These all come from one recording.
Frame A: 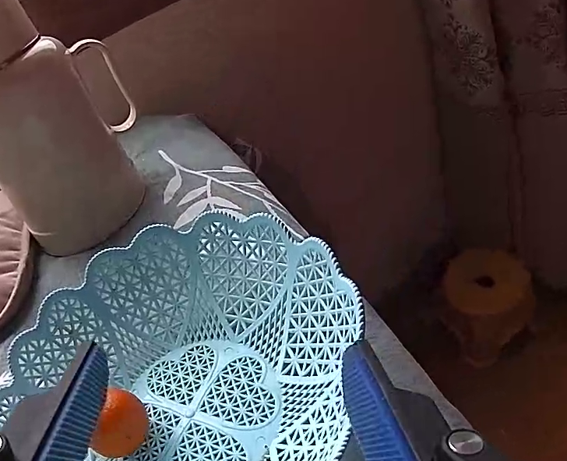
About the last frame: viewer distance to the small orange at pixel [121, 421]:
21.2 centimetres
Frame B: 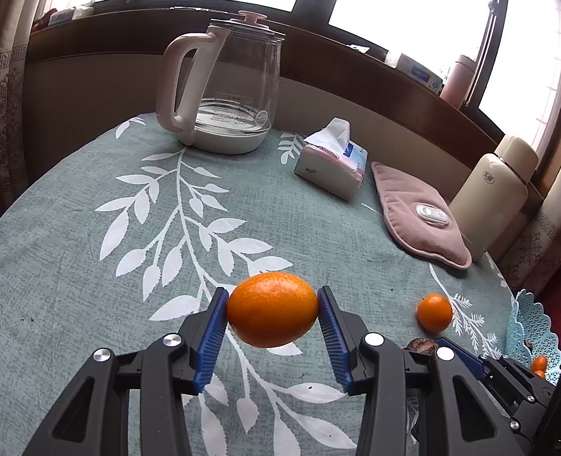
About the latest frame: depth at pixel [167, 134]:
32.4 centimetres
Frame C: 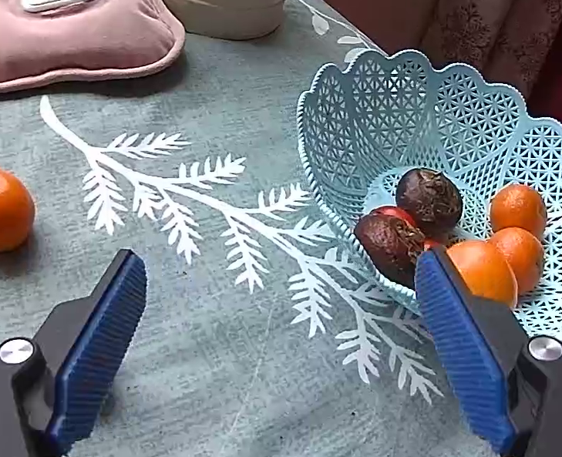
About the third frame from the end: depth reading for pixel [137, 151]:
51.9 centimetres
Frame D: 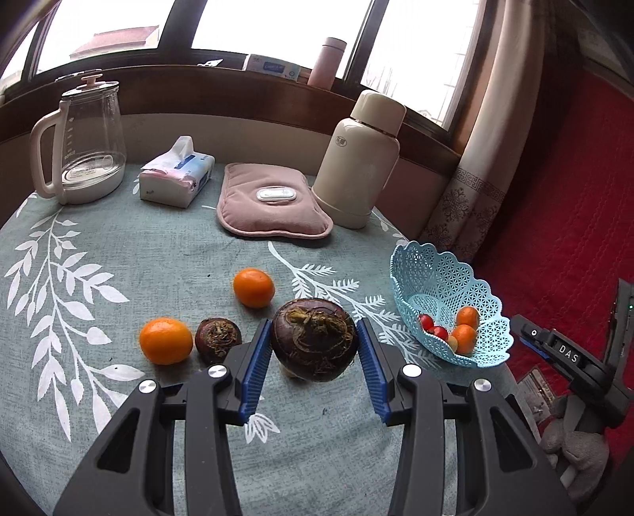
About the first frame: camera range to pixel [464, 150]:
87.3 centimetres
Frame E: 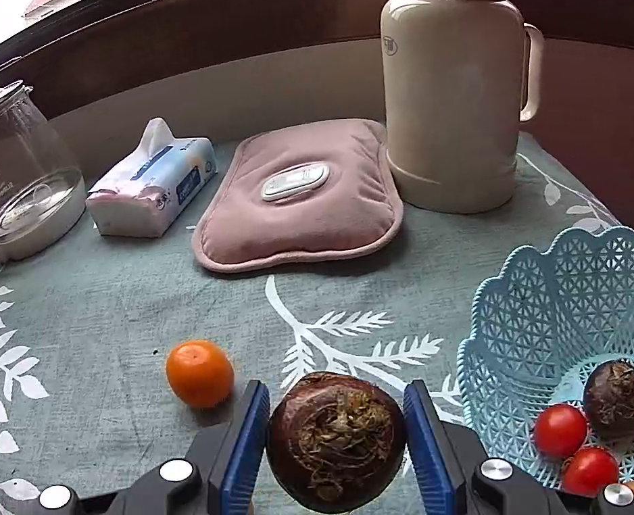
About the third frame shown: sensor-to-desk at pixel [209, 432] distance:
17.7 centimetres
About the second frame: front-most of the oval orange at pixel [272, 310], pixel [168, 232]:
the oval orange at pixel [272, 310]
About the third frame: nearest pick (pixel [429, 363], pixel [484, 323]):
pixel [484, 323]
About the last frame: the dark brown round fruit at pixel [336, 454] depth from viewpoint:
9.7 centimetres
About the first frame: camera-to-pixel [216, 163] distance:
46.3 centimetres
